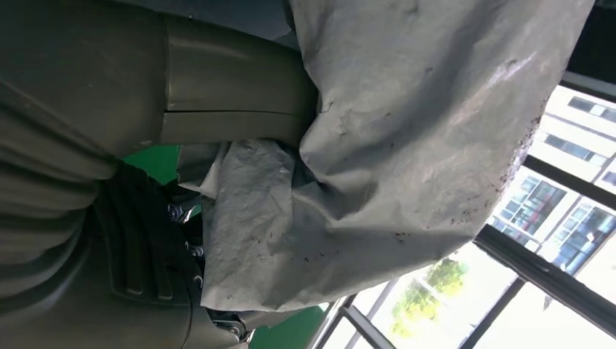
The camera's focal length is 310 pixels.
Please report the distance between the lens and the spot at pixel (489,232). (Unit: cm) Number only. 190.0
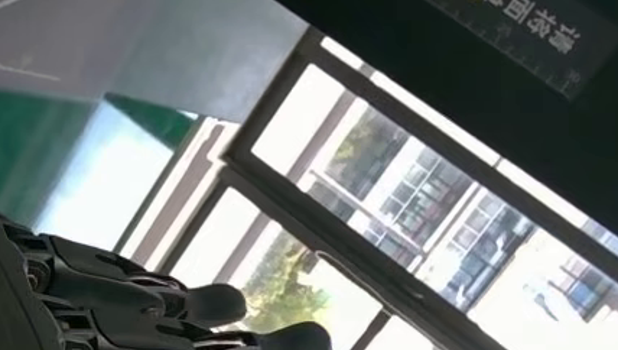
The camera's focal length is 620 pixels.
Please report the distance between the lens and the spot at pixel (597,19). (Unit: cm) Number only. 36.3
